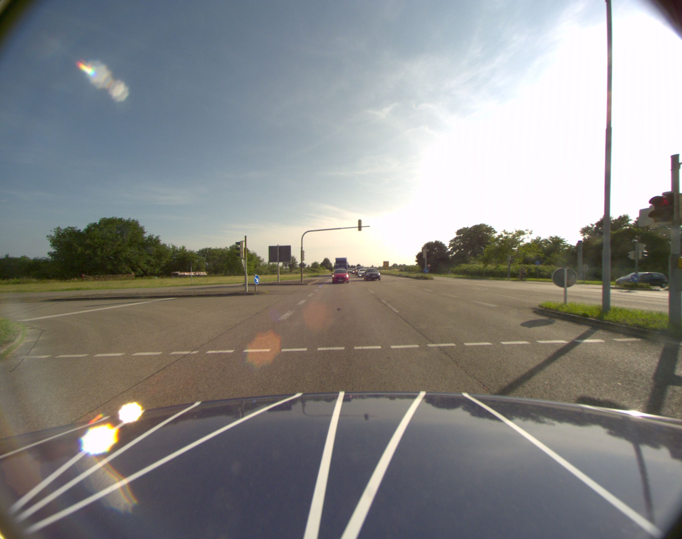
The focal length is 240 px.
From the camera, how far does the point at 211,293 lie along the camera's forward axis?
16332 millimetres

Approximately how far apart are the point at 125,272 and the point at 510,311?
256 ft

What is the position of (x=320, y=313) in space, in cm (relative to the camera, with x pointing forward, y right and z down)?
(903, -84, 154)

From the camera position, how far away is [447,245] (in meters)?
77.5

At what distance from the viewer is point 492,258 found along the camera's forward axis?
42.5 metres

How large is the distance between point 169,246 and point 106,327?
281 ft

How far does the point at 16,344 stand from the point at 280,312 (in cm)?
642

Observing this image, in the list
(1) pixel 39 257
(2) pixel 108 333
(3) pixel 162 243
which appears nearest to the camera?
(2) pixel 108 333

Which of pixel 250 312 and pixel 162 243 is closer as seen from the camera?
pixel 250 312

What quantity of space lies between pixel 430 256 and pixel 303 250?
60552 mm

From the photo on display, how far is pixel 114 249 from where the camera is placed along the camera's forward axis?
185 feet

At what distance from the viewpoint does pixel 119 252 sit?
54.6 metres

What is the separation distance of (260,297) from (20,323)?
29.3 feet

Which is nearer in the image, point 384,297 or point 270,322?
point 270,322

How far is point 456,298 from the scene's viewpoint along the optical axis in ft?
38.9

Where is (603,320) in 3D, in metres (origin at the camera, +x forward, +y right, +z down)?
(5.75, 6.26, 1.16)

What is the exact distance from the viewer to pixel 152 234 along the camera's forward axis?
62399 mm

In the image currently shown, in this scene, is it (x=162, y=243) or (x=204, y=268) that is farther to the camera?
(x=204, y=268)

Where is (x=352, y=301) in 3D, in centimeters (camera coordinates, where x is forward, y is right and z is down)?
(1172, 49, 144)

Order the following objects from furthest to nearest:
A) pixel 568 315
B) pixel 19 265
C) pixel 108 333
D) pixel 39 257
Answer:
pixel 39 257, pixel 19 265, pixel 108 333, pixel 568 315

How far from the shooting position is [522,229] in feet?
136

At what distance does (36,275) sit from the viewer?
48274 millimetres

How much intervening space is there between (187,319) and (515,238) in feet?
148
